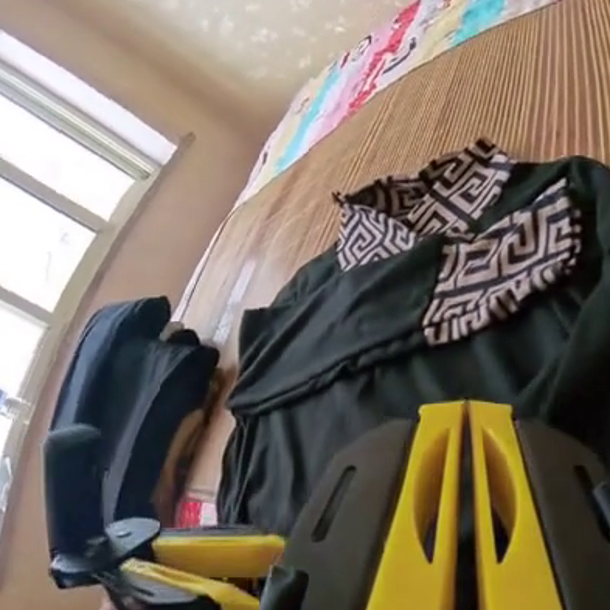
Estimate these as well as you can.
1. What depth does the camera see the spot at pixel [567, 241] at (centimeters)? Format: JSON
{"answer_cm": 27.8}
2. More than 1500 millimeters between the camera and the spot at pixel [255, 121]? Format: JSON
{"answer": true}
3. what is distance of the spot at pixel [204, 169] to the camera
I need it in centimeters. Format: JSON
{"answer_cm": 223.8}
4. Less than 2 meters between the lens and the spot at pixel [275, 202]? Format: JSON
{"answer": true}
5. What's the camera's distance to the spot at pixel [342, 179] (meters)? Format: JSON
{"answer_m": 0.817}
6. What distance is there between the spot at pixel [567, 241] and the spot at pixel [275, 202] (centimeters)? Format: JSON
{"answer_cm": 92.7}
